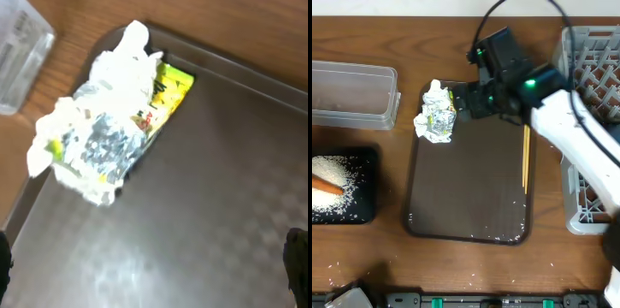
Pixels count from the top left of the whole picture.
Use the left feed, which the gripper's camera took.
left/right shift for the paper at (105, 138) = Left: 0.033 metres
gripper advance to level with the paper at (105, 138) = 0.161 metres
